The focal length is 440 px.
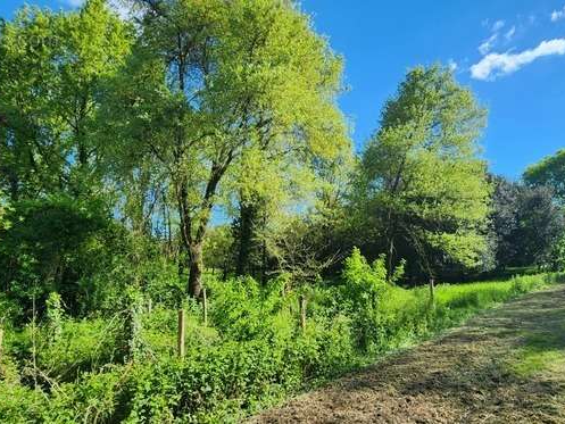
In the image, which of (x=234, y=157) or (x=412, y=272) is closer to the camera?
(x=234, y=157)

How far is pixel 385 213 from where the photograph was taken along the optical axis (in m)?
22.1

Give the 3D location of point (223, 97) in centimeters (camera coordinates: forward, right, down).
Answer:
(1310, -171, -338)

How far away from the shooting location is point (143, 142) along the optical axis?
43.2 feet

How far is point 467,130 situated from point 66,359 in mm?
19418

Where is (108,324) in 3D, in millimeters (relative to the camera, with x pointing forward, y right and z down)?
(7828, -2974, 1939)

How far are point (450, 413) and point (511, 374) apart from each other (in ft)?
6.72

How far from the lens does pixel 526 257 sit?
1165 inches

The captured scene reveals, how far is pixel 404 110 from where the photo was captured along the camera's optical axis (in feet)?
70.2

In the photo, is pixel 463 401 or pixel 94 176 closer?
pixel 463 401

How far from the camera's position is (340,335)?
9028 mm

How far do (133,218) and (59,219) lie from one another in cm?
379

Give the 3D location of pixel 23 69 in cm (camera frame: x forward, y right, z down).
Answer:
(1759, -983, -543)

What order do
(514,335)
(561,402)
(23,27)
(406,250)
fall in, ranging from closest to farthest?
(561,402)
(514,335)
(23,27)
(406,250)

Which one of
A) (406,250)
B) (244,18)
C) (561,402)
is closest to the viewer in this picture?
(561,402)

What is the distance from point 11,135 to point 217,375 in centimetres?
1562

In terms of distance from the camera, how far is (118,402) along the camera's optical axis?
19.4 feet

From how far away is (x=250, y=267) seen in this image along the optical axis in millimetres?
22652

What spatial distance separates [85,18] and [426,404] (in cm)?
1822

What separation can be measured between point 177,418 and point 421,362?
16.4 feet

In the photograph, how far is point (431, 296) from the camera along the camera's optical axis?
12.6 meters

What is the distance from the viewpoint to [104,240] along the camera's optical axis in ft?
41.8

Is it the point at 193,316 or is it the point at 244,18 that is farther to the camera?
the point at 244,18
